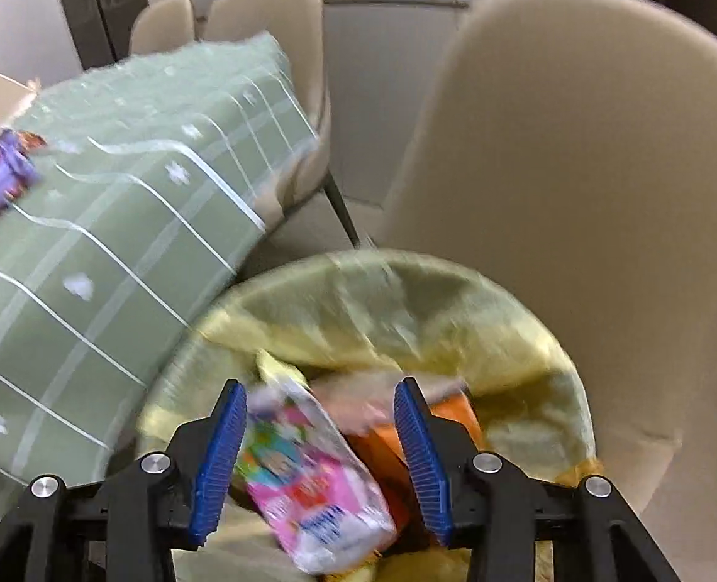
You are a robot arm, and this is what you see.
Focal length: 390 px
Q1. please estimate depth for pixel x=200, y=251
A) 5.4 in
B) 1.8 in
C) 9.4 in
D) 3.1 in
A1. C

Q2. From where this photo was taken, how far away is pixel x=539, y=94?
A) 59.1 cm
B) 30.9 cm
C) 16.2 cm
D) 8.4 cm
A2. B

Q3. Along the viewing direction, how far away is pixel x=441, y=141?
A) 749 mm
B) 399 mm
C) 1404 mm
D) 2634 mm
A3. B

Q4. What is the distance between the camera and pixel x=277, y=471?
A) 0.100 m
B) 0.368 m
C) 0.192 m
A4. C

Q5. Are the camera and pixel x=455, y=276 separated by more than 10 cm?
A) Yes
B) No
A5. A

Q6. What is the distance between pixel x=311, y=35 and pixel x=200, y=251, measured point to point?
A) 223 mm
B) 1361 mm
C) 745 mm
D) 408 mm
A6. C

